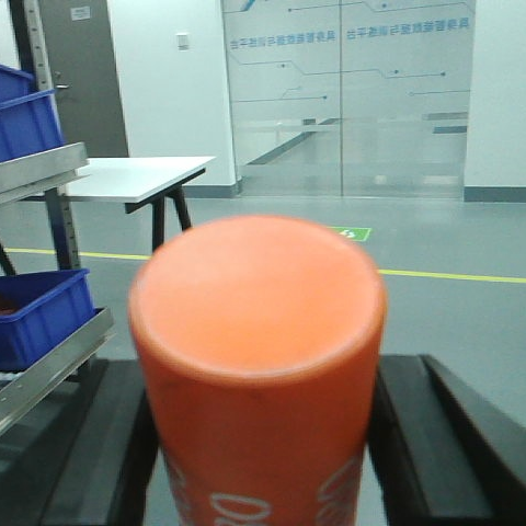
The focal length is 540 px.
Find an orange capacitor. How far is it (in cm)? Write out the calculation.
Pixel: (258, 319)
Edge pixels: (143, 370), (377, 370)
Apparent size = 377 − 143 = 234 px
Physical size ≈ 3.6 cm
Depth = focal length × physical size / apparent size = 540 × 3.6 / 234 = 8.3 cm
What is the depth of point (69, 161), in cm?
138.2
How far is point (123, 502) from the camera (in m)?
0.078
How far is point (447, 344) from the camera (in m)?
2.300
